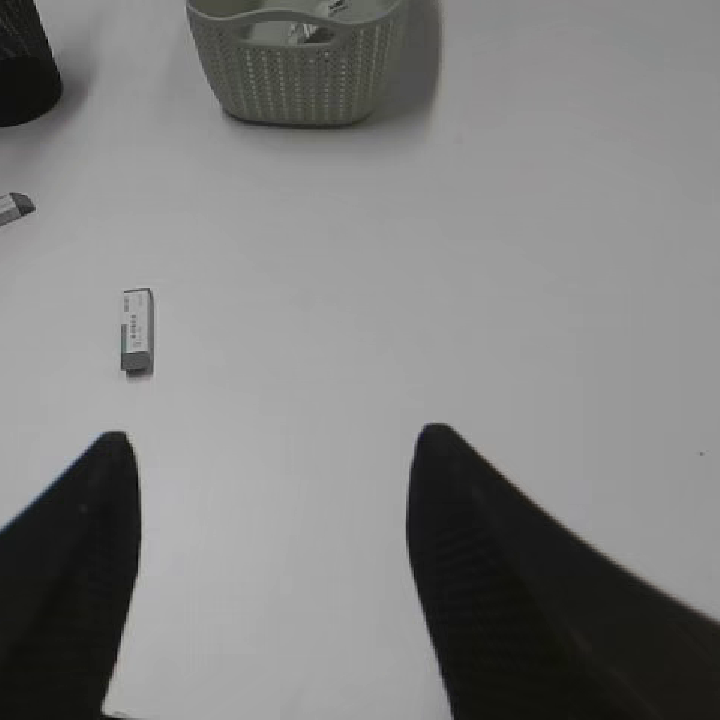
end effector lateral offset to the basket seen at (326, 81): Right by 4.1 centimeters.
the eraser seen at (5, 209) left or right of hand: Left.
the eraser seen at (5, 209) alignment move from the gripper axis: Left by 17.0 centimeters; down by 5.4 centimeters.
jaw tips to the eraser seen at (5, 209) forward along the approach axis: 37.9 centimeters.
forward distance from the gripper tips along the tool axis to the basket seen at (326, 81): 41.0 centimeters.
